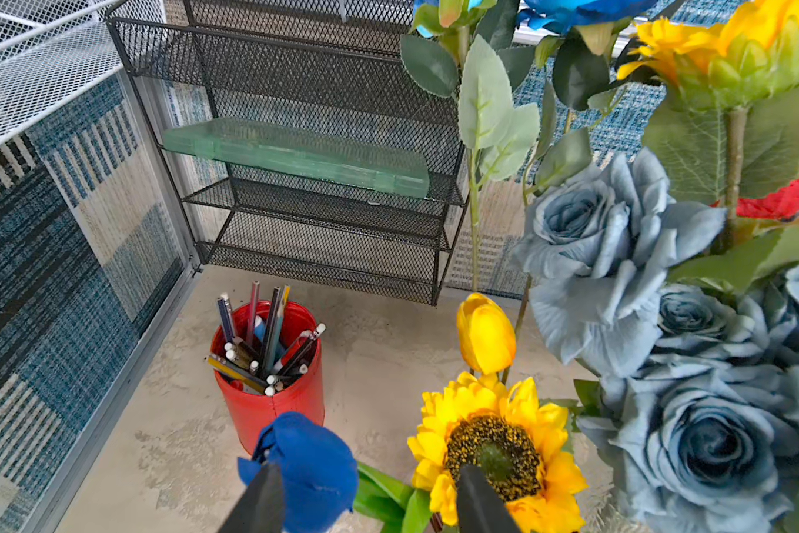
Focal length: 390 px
(1) Cropping away the upper part of the picture bit by bit, which of the blue bud at (x=309, y=472) or the yellow tulip bud at (x=485, y=332) is the last to remain?
Solution: the blue bud
(2) If the picture were mirrored horizontally, on which side of the blue bud at (x=309, y=472) would the yellow tulip bud at (x=485, y=332) show up, left or right?
Solution: left
(3) In standard image pixel coordinates, would the check x(the blue bud at (x=309, y=472)) < x(the sunflower at (x=498, y=452)) pass?
Solution: yes
(4) If you swept your eyes down from the top edge of the picture, which of the yellow tulip bud at (x=485, y=332) or the sunflower at (x=498, y=452) would you come to first?
Solution: the yellow tulip bud
